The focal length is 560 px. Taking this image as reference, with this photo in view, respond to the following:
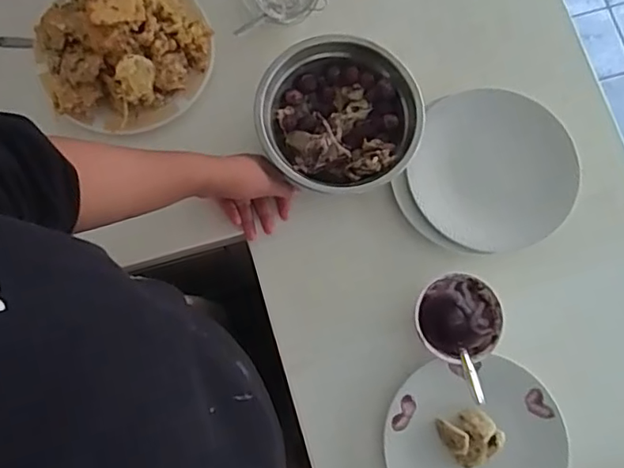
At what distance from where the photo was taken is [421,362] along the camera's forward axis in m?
0.653

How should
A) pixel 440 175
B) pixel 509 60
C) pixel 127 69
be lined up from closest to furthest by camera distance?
pixel 127 69
pixel 440 175
pixel 509 60

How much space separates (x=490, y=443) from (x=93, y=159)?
19.96 inches

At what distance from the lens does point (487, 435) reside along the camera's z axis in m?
0.617

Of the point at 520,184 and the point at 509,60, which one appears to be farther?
the point at 509,60

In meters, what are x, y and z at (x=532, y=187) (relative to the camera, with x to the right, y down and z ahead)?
(0.275, -0.058, 0.708)

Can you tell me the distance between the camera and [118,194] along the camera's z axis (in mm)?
521

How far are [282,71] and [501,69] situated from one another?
33.9 centimetres

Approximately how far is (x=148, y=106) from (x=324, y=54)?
0.744ft

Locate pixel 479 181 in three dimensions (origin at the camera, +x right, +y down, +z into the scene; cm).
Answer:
(21.2, -6.7, 71.5)

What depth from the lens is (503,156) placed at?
2.370ft

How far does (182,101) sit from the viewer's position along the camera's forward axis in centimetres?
69.8

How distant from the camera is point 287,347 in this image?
0.683 meters

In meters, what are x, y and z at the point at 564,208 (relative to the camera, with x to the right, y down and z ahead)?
(0.307, -0.031, 0.694)

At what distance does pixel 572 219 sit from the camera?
702mm

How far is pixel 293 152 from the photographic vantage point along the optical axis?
2.264ft

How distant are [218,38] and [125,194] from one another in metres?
0.312

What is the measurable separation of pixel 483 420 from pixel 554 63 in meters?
0.495

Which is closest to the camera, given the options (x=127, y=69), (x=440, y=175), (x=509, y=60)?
(x=127, y=69)

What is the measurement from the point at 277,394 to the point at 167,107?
1007 mm

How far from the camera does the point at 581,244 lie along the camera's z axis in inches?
27.60

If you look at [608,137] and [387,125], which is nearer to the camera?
[387,125]
